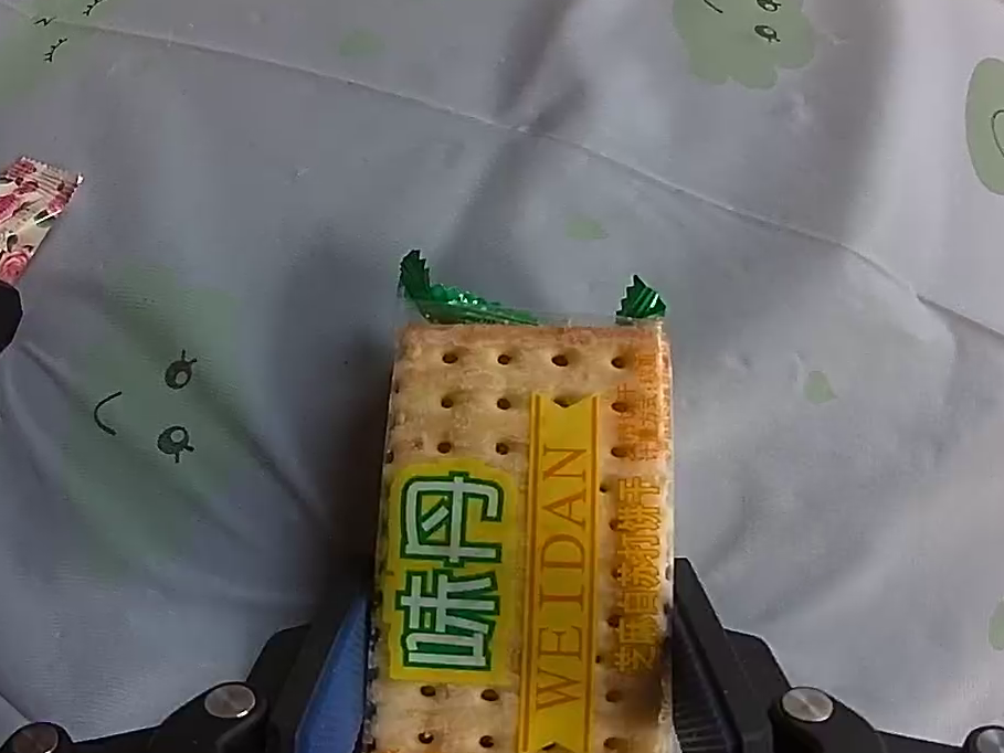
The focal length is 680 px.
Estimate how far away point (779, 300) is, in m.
0.142
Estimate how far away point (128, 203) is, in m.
0.143
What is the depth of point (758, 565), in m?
0.123
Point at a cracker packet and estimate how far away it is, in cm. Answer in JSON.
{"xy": [519, 685], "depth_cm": 9.6}
